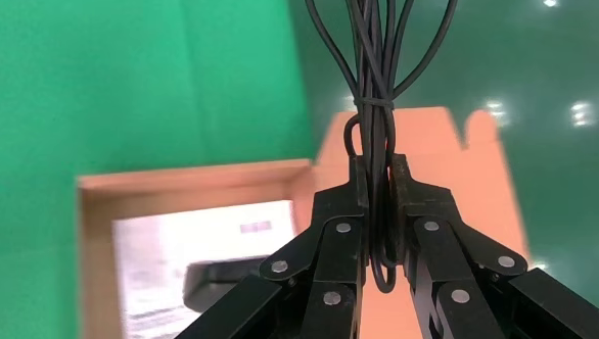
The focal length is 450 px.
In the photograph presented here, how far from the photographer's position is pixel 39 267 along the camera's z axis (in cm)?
33.0

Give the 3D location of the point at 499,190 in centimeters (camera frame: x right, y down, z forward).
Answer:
(21.0, 2.2, 44.8)

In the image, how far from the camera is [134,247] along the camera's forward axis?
35.6cm

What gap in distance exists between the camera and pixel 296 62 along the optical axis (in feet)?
1.540

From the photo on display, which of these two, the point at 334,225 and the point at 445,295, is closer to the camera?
the point at 445,295

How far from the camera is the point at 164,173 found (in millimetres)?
349

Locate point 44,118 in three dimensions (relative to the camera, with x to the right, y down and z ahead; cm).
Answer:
(-19.0, -3.8, 35.7)

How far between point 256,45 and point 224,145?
0.375ft

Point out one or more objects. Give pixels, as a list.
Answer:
- cord (375,18)

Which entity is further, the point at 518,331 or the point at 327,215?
the point at 327,215

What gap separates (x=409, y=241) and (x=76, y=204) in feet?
0.993

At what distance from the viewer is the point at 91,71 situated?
0.380m

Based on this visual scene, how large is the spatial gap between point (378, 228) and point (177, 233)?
0.868ft

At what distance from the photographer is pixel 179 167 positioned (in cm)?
38.8

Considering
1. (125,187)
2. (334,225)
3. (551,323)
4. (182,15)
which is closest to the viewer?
(551,323)

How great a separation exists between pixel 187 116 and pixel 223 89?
0.147ft

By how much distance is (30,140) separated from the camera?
0.349 m

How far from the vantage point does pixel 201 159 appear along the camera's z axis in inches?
15.72
